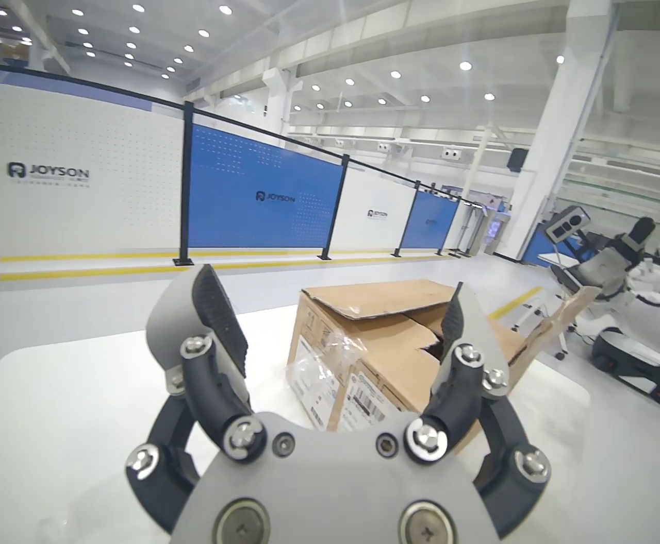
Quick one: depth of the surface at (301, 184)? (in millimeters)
Approximately 2370 millimeters
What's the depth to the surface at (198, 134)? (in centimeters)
Approximately 170.7 centimeters
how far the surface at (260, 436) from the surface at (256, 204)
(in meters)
Approximately 2.334 meters
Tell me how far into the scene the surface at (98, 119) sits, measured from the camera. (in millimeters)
Approximately 1344 millimeters
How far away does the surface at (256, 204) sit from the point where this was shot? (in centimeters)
Approximately 219.0 centimeters
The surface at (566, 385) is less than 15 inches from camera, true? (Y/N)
N
